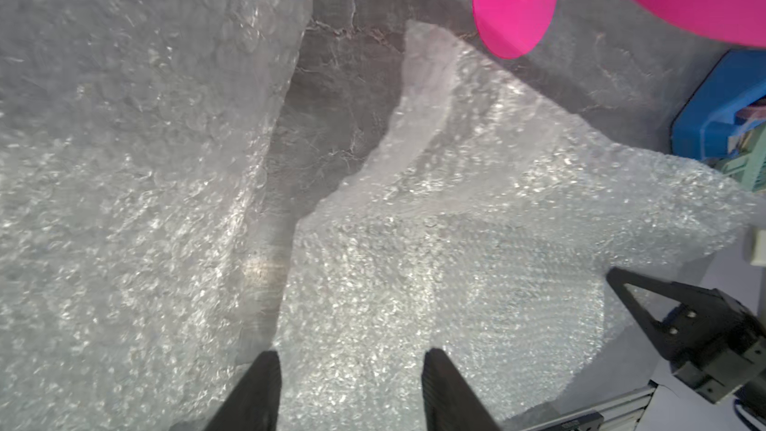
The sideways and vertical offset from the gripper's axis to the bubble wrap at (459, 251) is 8.9 cm to the right and 5.8 cm down.
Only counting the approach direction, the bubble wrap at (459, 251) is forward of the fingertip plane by 13.3 cm.
